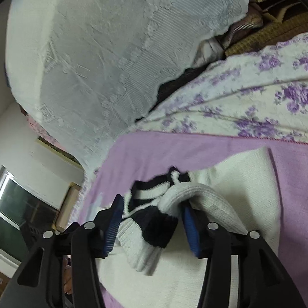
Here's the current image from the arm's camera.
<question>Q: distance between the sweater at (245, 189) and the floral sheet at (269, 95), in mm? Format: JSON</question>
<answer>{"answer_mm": 130}</answer>
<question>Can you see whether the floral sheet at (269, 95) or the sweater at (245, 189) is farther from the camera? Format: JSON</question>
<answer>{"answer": "floral sheet"}</answer>
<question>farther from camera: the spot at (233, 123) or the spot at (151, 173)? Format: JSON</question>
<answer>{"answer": "spot at (151, 173)"}</answer>
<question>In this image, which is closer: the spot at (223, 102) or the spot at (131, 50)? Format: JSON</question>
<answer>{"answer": "spot at (223, 102)"}</answer>
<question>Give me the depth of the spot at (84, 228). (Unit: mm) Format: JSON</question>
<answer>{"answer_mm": 69}</answer>
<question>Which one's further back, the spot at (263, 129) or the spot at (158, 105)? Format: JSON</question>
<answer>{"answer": "spot at (158, 105)"}</answer>
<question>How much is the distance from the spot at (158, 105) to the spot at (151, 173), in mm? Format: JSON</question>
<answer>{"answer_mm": 328}</answer>
